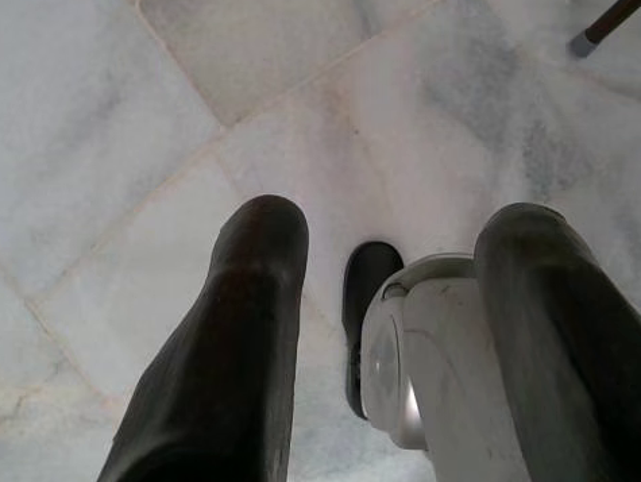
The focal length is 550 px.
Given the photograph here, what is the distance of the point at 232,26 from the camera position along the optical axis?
0.617 metres

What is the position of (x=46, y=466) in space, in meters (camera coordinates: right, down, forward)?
(-0.305, 0.250, 0.644)

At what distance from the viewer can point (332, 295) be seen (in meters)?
0.628

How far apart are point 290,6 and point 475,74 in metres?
0.227

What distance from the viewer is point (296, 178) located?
0.623 metres

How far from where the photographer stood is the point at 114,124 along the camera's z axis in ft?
2.043

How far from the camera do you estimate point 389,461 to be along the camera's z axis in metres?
0.636

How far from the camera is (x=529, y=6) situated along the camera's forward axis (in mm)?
617

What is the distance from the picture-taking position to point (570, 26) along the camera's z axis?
24.32 inches

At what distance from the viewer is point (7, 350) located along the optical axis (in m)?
0.638

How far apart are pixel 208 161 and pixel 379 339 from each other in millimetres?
371

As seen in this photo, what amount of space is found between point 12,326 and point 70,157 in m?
0.198

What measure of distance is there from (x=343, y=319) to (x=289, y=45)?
1.039ft

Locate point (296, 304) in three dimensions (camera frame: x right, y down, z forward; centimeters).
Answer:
(-0.4, 0.9, 8.4)

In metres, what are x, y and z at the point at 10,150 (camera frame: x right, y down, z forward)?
(-0.345, -0.101, 0.626)

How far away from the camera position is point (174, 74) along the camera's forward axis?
0.620m

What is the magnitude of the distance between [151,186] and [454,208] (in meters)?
0.343

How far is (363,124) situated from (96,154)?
0.301 m
